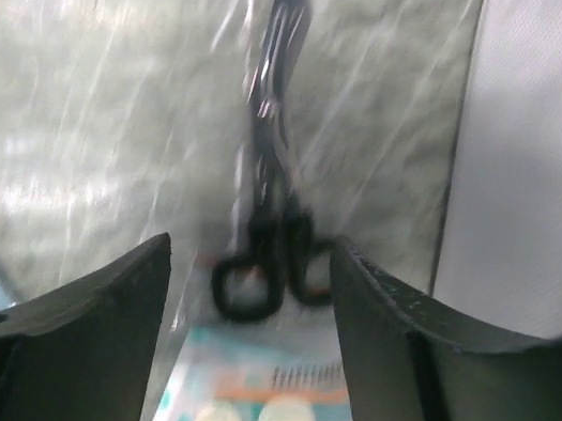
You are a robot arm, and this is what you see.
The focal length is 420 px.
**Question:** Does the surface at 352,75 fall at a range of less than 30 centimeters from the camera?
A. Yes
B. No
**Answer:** A

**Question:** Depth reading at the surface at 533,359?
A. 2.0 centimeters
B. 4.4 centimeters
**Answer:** B

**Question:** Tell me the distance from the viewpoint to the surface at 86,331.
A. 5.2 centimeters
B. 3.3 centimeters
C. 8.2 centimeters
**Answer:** C

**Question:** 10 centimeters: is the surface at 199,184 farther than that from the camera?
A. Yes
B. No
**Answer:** A

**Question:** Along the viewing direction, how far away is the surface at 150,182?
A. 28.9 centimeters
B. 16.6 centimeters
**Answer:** B

